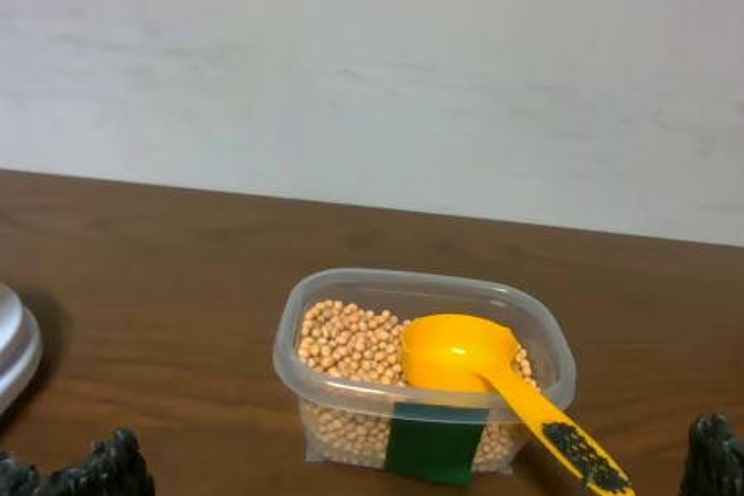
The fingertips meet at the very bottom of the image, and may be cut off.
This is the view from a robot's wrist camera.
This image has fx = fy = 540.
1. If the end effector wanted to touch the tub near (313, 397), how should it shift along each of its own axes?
1.7 in to the left; 3.0 in down; 5.4 in forward
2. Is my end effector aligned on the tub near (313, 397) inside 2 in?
no
